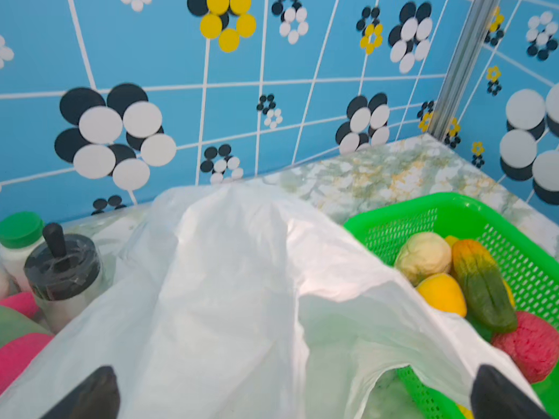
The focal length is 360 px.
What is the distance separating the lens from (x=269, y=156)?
70.3cm

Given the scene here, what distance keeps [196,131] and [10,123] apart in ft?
0.803

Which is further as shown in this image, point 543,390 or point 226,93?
point 226,93

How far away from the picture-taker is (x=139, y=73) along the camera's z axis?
502 mm

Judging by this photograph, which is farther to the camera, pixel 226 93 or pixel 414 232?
pixel 226 93

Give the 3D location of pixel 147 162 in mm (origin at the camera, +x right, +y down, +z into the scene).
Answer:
(-211, -75, 588)

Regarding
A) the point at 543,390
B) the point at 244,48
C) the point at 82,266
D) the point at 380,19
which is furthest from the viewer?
the point at 380,19

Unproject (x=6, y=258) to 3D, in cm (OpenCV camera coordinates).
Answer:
(-28.9, 4.7, 40.1)

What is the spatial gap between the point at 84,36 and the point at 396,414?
1.825ft

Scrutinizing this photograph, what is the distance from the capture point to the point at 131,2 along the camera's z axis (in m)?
0.445

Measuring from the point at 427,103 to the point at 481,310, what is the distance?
555 mm

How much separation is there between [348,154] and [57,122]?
1.725 feet

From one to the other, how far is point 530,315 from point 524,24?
555 mm

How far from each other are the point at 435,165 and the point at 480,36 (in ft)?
0.910

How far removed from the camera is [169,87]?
0.532m

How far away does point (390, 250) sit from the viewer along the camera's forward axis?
529 millimetres

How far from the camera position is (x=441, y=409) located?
346mm

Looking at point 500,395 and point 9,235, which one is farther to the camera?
point 9,235

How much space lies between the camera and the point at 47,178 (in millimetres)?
528

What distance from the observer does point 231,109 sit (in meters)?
0.603

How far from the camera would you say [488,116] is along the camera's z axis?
0.783m

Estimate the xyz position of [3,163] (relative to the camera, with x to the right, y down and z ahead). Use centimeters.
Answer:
(-36.4, -5.9, 48.8)

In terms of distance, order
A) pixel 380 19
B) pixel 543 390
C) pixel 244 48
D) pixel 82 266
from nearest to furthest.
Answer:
pixel 82 266, pixel 543 390, pixel 244 48, pixel 380 19
